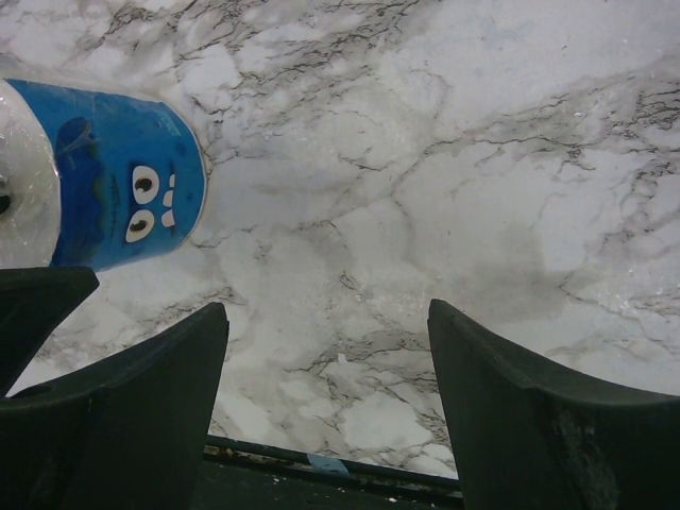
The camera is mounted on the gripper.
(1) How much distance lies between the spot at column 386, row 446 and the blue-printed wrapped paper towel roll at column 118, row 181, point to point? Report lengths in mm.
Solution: 222 mm
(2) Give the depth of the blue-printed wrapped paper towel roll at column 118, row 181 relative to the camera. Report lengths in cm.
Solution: 22 cm
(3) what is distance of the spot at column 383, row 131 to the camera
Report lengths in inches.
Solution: 9 in
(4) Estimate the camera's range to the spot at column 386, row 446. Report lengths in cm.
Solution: 27 cm
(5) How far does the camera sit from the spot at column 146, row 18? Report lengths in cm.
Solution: 28 cm
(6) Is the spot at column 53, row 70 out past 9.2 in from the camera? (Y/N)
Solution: Y
